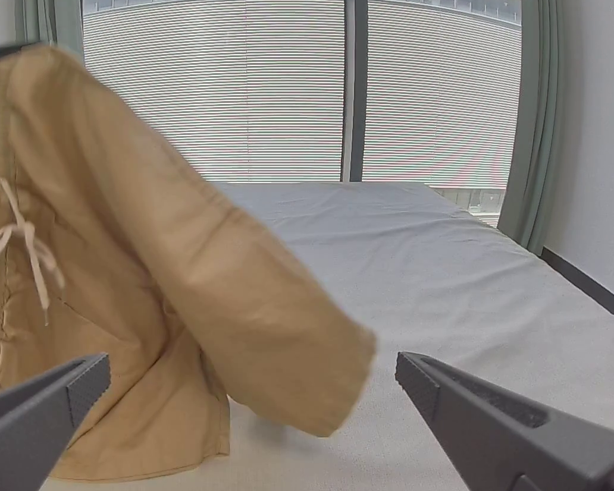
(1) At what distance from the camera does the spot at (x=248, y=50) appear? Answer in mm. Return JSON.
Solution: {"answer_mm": 1255}
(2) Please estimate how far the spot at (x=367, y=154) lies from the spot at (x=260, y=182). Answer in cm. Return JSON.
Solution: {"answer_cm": 53.9}
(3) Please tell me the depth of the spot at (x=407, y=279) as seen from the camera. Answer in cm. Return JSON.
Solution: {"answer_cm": 68.7}
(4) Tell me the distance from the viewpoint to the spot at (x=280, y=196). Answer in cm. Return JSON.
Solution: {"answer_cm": 122.0}
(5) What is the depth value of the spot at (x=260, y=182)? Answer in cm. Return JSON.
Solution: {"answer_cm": 139.1}
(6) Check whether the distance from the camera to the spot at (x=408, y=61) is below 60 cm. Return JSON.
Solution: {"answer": false}
